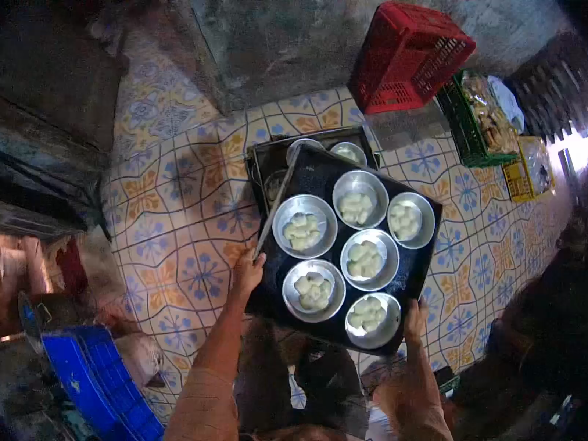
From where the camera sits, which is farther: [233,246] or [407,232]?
[233,246]

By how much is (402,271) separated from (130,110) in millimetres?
1627

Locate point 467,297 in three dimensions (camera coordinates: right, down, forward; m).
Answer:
(0.989, 0.433, 0.949)

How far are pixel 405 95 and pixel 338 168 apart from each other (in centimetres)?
84.2

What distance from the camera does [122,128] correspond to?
39.46 inches

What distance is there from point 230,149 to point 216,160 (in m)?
0.083

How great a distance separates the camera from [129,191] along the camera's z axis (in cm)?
97.2

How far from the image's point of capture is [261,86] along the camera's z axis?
909mm

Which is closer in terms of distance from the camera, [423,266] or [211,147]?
[423,266]

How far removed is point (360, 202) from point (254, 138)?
66.3 centimetres

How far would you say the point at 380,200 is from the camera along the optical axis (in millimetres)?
594

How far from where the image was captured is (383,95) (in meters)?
1.026

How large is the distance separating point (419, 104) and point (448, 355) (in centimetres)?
146.6

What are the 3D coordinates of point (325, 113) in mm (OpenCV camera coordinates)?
(159, -534, 1031)

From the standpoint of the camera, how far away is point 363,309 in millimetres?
537

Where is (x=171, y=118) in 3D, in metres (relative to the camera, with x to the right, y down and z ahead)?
(-0.670, -0.562, 1.019)

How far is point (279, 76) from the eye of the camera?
88.2 centimetres

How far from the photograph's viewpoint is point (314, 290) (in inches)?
22.07

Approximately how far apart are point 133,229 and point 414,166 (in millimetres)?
1491

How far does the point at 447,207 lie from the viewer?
99.5 cm

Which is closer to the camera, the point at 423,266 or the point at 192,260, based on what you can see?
the point at 423,266
